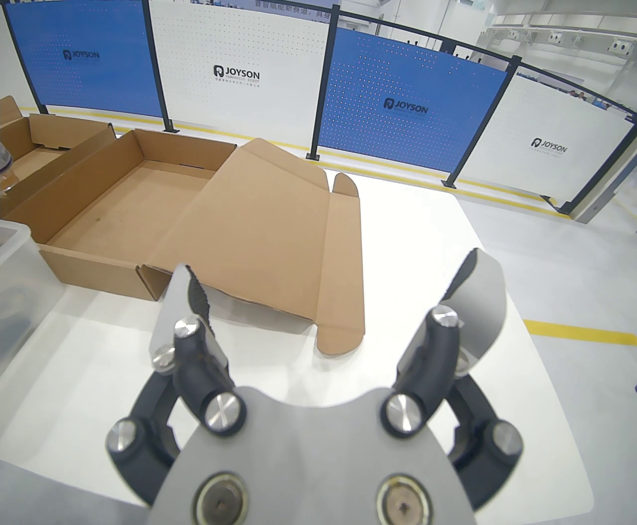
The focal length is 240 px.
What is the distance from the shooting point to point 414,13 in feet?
7.06

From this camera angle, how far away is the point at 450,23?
7.243ft

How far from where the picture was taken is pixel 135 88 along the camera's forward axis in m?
2.11

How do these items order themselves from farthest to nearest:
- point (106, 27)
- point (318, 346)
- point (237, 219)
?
point (106, 27) > point (237, 219) > point (318, 346)

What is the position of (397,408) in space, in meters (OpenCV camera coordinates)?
(0.019, 0.037, 0.056)

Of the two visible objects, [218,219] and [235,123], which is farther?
[235,123]

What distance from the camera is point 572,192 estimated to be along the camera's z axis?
94.39 inches

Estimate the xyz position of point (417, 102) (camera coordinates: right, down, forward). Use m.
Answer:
(0.856, -1.313, 2.029)

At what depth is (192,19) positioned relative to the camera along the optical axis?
1734mm

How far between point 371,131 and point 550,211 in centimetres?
214.8

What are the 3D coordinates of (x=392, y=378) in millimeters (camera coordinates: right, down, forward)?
(85, 146, 274)

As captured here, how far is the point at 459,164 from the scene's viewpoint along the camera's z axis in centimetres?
236.9

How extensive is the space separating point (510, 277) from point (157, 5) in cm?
337.8

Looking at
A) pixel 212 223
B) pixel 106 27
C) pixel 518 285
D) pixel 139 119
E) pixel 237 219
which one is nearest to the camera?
pixel 212 223

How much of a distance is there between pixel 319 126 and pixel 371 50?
0.71m

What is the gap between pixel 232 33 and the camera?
70.72 inches

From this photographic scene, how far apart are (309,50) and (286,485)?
8.109 ft

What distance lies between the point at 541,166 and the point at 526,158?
0.20m

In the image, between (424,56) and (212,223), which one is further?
(424,56)

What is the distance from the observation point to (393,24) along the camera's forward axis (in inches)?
70.42

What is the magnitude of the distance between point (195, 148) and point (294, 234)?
29.6 centimetres

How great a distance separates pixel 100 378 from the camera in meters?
0.22

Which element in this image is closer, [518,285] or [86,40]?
[518,285]
